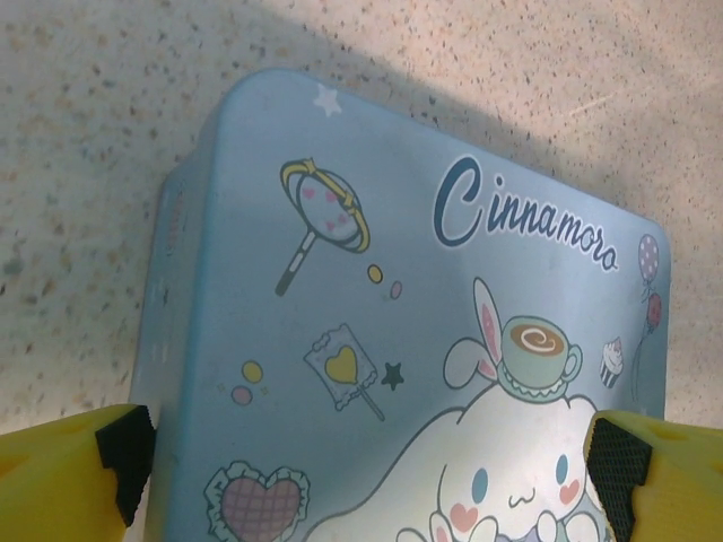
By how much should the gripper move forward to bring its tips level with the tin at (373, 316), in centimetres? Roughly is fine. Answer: Projected onto the approach axis, the distance from the fingertips to the tin at (373, 316) comes to 1 cm.
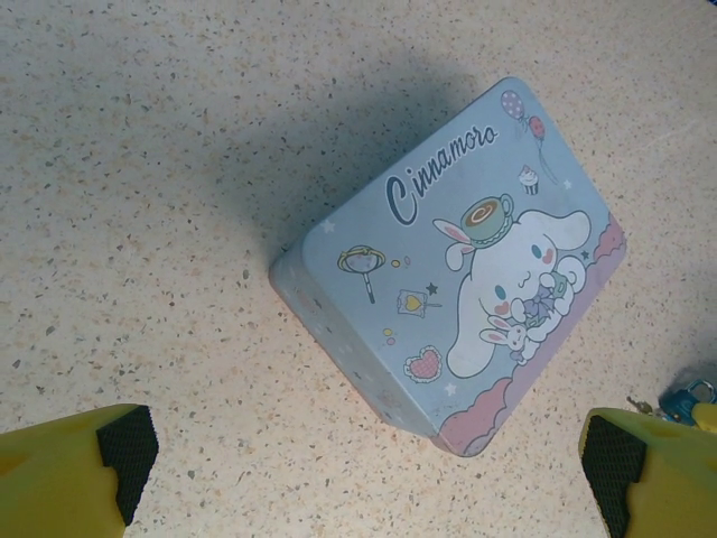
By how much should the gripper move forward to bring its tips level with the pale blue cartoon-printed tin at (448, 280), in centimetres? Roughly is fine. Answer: Projected onto the approach axis, the distance from the fingertips to the pale blue cartoon-printed tin at (448, 280) comes to 11 cm.
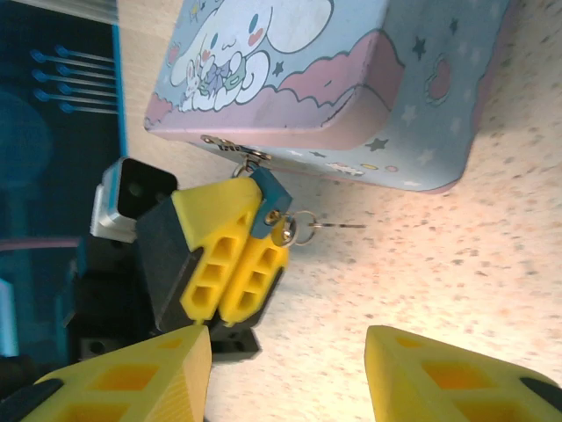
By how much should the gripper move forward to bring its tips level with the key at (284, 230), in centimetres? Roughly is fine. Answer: Projected onto the approach axis, the distance from the fingertips to the key at (284, 230) comes to 7 cm.
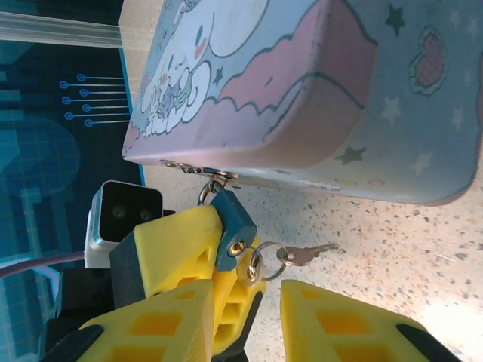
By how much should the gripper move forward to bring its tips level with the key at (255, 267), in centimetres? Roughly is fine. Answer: Projected onto the approach axis, the distance from the fingertips to the key at (255, 267) comes to 3 cm.
